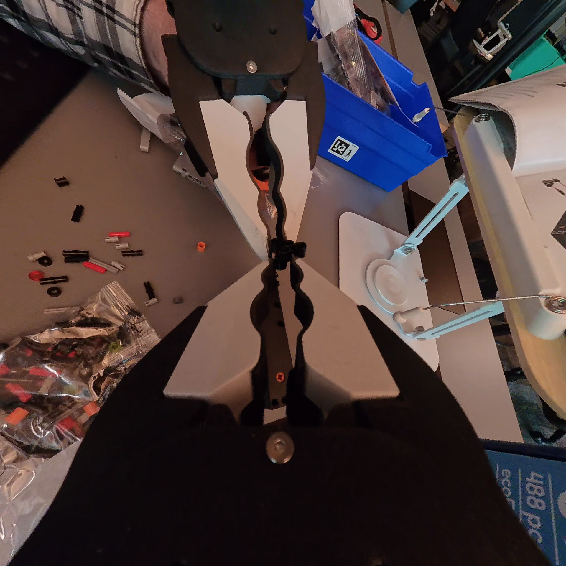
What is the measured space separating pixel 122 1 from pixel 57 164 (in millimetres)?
142

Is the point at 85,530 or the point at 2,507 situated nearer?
the point at 85,530

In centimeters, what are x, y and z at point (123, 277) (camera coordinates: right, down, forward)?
(-14.1, -0.5, 21.1)

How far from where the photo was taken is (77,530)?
0.04 metres

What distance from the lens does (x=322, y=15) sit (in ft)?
0.96

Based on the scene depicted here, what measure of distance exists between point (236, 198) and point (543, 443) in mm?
2318

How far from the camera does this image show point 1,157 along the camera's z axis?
19.9 centimetres

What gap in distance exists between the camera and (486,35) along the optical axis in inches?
82.70

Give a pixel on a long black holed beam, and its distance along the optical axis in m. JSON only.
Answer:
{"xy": [277, 343], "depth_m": 0.189}

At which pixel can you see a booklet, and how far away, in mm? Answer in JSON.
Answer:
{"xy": [536, 107], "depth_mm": 188}

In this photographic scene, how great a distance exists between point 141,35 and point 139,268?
18.0cm

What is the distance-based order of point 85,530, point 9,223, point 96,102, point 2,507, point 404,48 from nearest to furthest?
point 85,530 < point 2,507 < point 9,223 < point 96,102 < point 404,48

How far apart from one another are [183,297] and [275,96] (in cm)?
17.6

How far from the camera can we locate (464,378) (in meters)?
0.35

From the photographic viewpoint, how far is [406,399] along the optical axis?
6.3cm

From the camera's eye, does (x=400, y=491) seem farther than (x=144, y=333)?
No

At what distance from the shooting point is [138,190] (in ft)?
0.80

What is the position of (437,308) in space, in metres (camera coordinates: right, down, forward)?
(0.251, 0.041, 0.384)

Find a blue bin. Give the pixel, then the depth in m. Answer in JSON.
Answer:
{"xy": [383, 138], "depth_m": 0.351}

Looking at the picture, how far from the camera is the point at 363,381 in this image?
0.220 feet

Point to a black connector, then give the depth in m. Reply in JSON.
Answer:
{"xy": [289, 248], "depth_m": 0.150}
